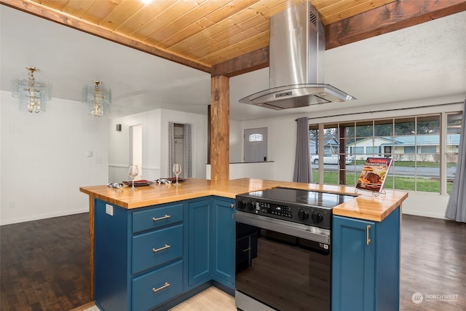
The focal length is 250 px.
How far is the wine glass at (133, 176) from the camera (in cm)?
214.1
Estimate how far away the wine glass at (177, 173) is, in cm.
256.2
